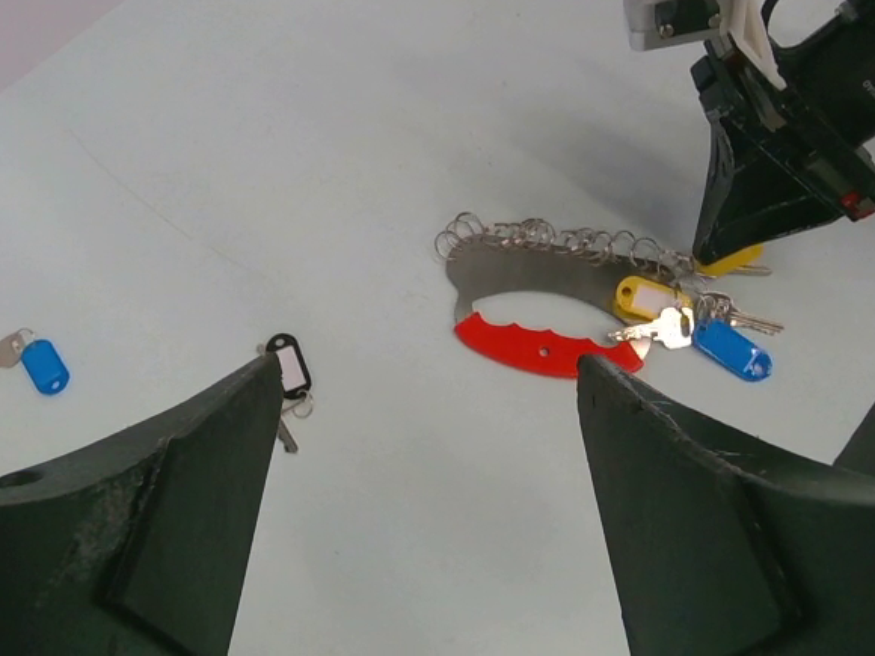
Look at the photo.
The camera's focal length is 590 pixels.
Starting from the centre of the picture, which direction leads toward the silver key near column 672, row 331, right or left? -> Right
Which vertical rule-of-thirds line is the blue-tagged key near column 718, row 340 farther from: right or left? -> Left
